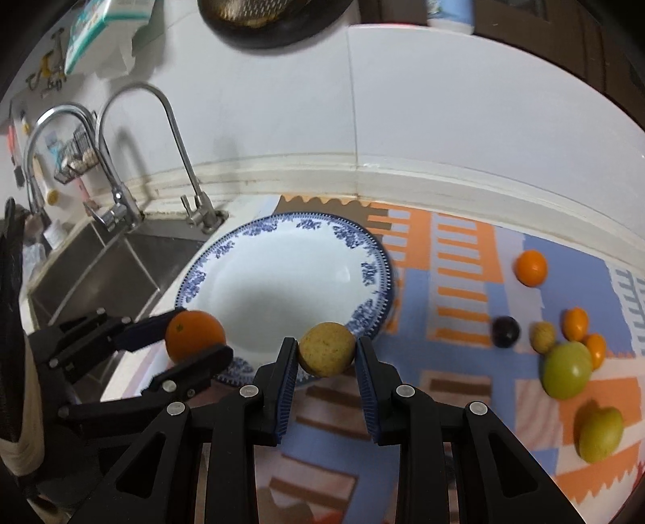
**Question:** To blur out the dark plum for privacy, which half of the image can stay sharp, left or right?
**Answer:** left

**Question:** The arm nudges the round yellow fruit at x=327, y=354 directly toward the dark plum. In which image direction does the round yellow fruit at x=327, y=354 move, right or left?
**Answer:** right

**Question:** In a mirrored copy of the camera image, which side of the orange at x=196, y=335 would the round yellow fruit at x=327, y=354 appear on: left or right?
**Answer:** left

